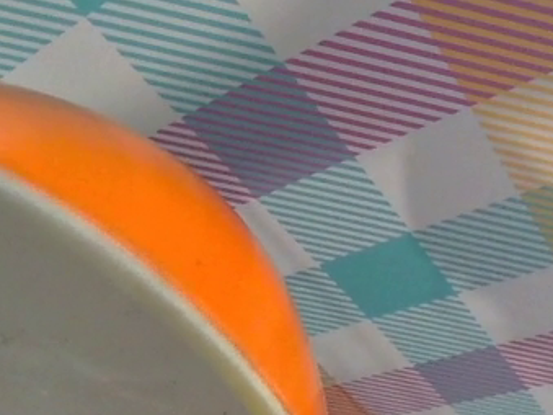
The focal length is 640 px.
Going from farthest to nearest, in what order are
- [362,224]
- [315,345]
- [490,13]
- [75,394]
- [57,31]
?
[315,345] → [362,224] → [57,31] → [490,13] → [75,394]

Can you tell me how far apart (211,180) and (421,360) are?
29.1 cm

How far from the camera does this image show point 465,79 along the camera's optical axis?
401 mm

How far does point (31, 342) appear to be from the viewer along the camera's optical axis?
128mm

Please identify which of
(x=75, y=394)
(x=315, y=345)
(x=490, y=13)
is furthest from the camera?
(x=315, y=345)

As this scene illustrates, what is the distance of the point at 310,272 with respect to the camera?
1.814 ft

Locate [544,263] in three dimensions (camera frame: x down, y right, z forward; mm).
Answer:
(45, 217, 505)

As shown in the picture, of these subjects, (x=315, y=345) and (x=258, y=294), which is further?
(x=315, y=345)

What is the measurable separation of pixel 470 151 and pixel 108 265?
403mm

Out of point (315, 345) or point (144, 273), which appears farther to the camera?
point (315, 345)

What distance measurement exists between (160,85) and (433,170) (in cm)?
19.7

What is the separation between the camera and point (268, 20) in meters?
0.394

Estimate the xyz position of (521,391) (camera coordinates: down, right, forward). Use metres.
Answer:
(0.191, 0.256, 0.641)

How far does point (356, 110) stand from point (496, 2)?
11.0 centimetres

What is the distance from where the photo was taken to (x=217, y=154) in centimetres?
47.4

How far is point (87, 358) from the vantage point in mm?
128

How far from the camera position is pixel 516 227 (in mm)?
482

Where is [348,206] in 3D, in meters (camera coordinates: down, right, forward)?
(0.000, 0.056, 0.492)

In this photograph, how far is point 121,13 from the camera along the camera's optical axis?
0.405 meters

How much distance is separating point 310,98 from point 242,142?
2.51 inches

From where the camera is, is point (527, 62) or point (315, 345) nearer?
point (527, 62)

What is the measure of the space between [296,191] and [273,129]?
0.196 feet

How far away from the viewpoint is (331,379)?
671mm
